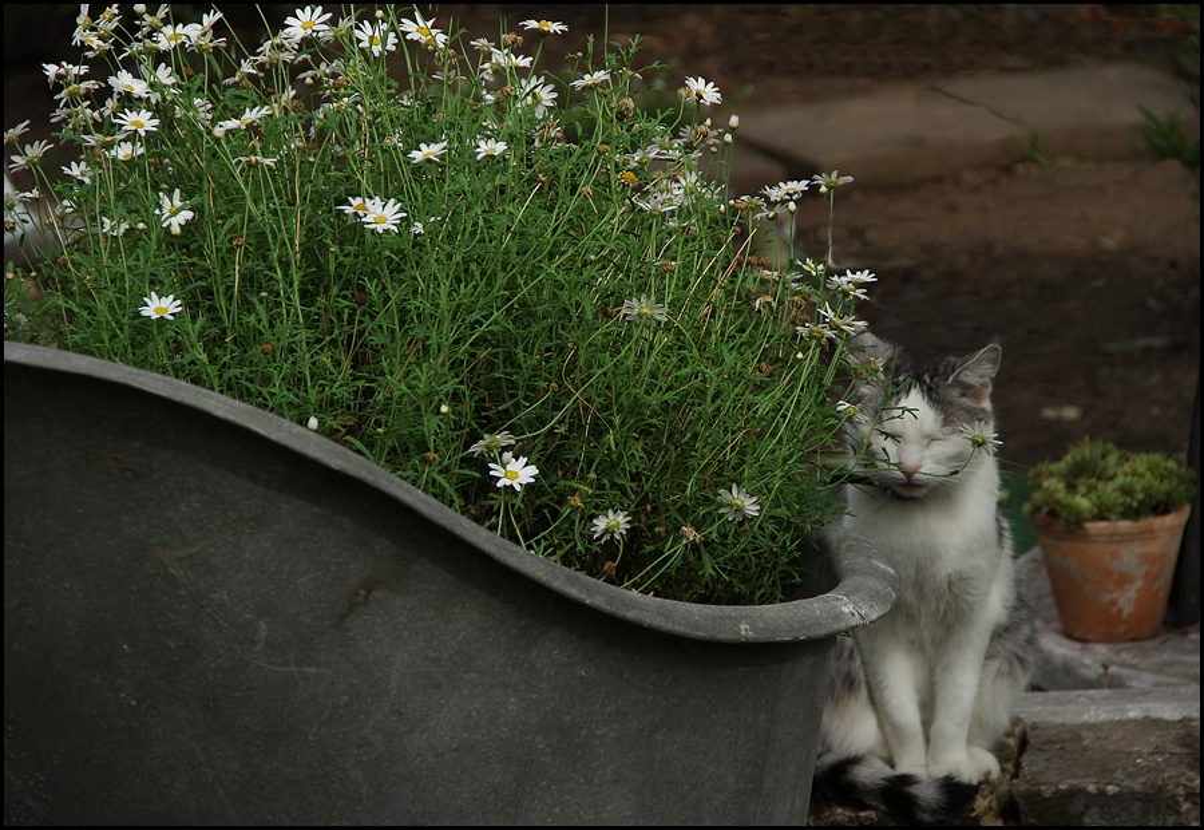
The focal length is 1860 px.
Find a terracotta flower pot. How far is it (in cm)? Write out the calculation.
Pixel: (1112, 574)
Endpoints: (1053, 592), (1177, 554)
Apparent span = sqrt((1177 - 1053)^2 + (592 - 554)^2) = 130 px
True span ≈ 10.9 cm
Distance = focal length * true span / apparent span = 1860 * 10.9 / 130 = 156.0 cm
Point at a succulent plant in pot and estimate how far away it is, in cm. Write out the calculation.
Pixel: (1111, 537)
Endpoints: (1108, 443), (1113, 641)
Apparent span = sqrt((1113 - 1108)^2 + (641 - 443)^2) = 198 px
True span ≈ 16.6 cm
Distance = focal length * true span / apparent span = 1860 * 16.6 / 198 = 155.9 cm
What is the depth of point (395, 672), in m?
0.94
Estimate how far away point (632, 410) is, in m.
1.01
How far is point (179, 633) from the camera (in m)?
0.93
